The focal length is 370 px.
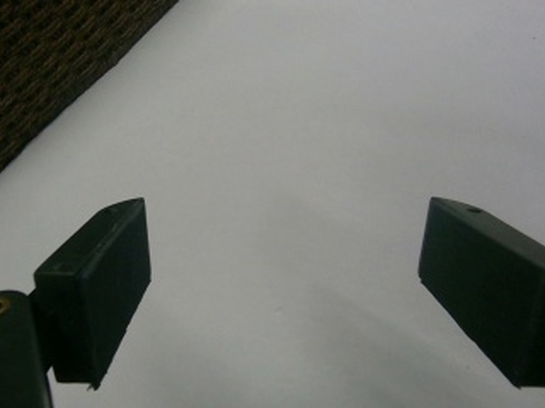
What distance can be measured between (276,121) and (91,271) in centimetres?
19.0

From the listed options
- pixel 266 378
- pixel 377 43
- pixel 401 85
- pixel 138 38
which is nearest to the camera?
pixel 266 378

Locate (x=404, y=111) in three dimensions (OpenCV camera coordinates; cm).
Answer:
(7.4, -5.2, 21.3)

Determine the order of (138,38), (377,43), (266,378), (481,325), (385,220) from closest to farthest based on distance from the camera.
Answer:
(481,325)
(266,378)
(385,220)
(377,43)
(138,38)

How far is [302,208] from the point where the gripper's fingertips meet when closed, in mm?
90

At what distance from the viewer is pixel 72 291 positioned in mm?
64

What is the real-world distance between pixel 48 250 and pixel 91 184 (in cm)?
5.5

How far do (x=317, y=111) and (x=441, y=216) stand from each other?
153 mm

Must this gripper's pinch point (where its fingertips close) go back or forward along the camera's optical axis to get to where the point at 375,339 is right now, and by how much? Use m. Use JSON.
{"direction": "forward", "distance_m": 0.045}

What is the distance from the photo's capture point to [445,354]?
14.8 cm

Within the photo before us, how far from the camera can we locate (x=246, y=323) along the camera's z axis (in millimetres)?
178

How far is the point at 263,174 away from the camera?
221 millimetres

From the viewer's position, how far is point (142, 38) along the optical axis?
35.8 centimetres

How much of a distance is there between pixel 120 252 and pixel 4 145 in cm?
31.0

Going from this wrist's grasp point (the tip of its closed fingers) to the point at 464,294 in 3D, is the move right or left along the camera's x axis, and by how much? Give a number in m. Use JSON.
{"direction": "right", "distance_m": 0.042}

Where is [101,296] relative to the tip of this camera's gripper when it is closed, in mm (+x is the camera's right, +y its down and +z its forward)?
(-35, 12, -42)

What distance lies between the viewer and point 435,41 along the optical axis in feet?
0.76

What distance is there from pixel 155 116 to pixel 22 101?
12.6cm

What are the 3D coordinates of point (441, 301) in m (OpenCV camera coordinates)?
(0.043, 0.025, 0.096)

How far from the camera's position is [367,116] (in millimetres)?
219

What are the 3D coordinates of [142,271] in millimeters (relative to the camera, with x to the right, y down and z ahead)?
(-34, 17, 93)

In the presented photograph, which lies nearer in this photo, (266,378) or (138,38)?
(266,378)

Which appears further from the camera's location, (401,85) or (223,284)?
(401,85)

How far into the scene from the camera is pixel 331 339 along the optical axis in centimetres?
16.3

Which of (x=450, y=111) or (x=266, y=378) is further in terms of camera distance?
(x=450, y=111)

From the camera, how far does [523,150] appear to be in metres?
0.18

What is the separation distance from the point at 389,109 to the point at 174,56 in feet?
0.66
